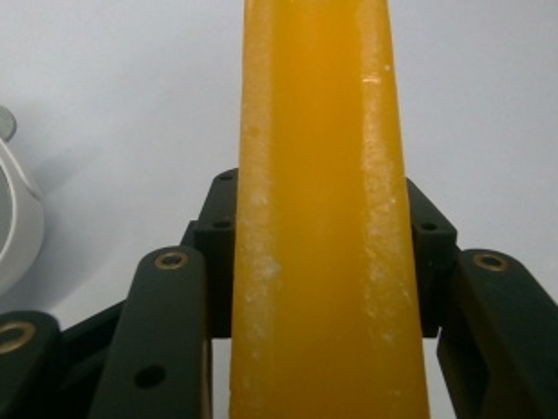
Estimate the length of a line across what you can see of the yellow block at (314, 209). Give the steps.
True span ≈ 3.2 cm
Edge pixels: (239, 209), (407, 209)
Apparent span = 407 - 239 = 168 px
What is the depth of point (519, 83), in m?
0.264
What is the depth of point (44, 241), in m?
0.211
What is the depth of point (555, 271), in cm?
22.8
